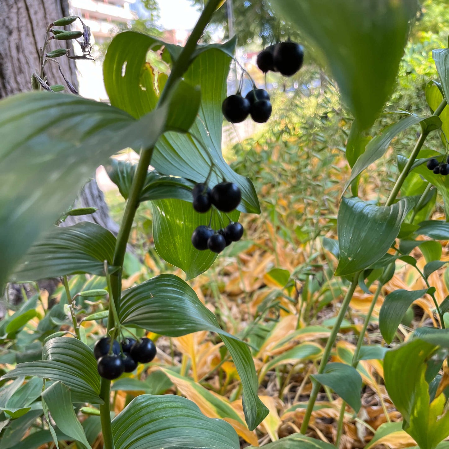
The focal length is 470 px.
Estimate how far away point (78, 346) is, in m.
0.183
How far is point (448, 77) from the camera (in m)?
0.171
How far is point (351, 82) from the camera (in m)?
0.097
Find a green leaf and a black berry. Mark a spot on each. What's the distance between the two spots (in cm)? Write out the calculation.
Green leaf: pixel (204, 124), depth ≈ 17.0 cm
Black berry: pixel (288, 57), depth ≈ 14.3 cm
Difference in the image plane ≈ 3.0 cm
Depth difference = 17.0 − 14.3 = 2.7 cm
Total distance = √(difference in the image plane² + depth difference²) = √(3.0² + 2.7²) = 4.0 cm
